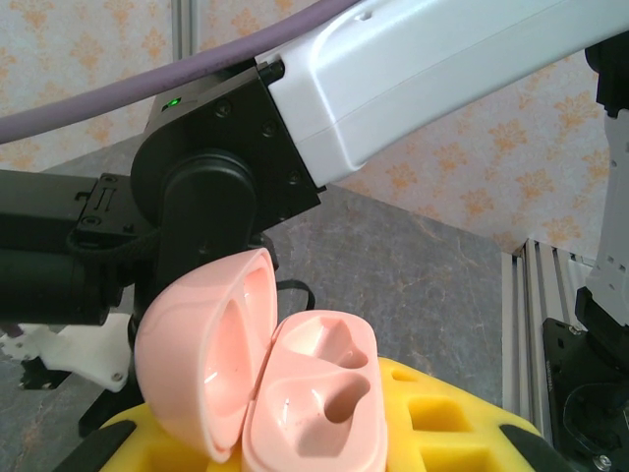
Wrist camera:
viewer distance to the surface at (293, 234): 573 millimeters
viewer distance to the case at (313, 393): 65 millimeters
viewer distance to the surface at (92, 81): 630 millimeters
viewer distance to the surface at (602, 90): 230 millimeters
